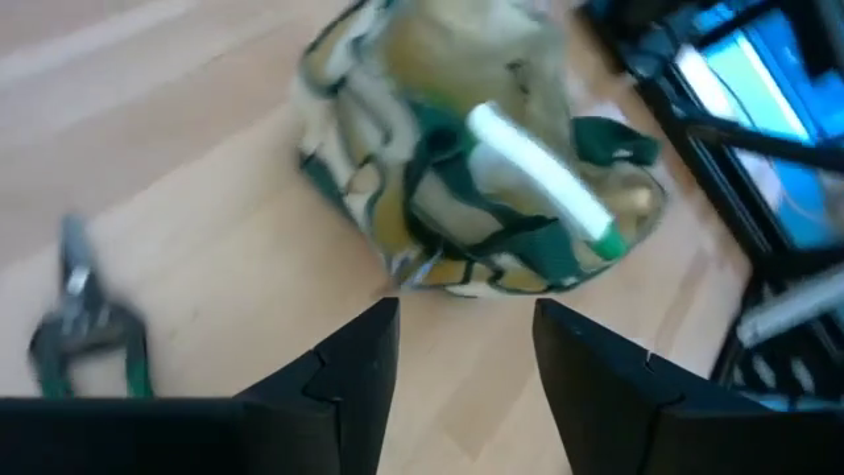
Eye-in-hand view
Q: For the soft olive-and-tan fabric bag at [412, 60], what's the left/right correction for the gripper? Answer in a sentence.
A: To be in line with the soft olive-and-tan fabric bag at [412, 60], the fingertips should slide 16 millimetres left.
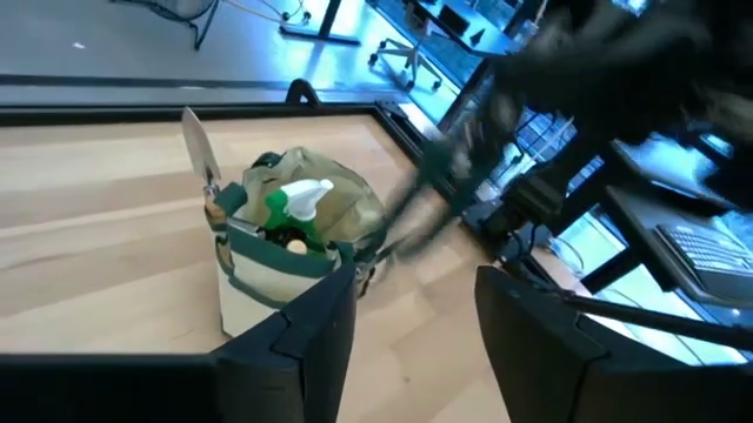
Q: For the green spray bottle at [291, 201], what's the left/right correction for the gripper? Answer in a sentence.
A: To be in line with the green spray bottle at [291, 201], the fingertips should slide 87 millimetres left.
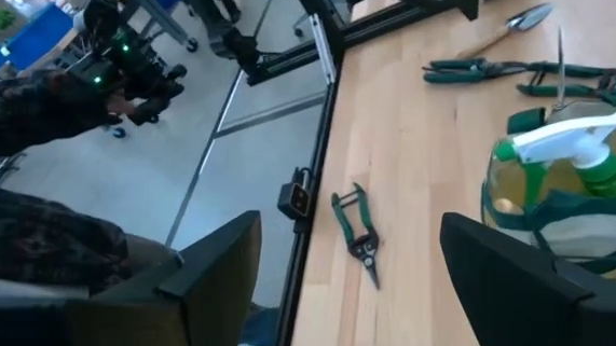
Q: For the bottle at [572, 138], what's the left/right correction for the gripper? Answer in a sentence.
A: To be in line with the bottle at [572, 138], the fingertips should slide 188 millimetres right.
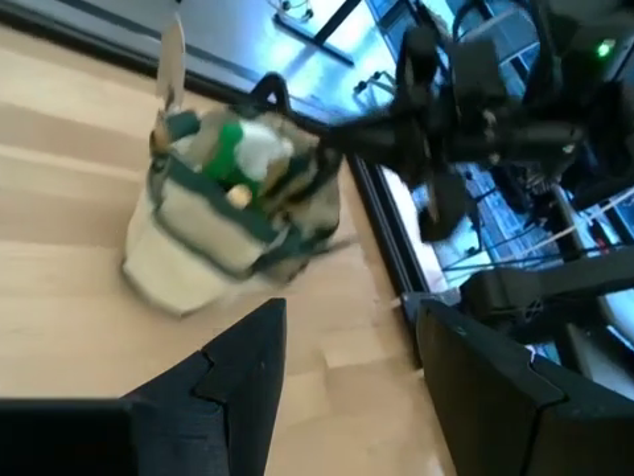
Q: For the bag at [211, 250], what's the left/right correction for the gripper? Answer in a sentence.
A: To be in line with the bag at [211, 250], the fingertips should slide 90 millimetres left.
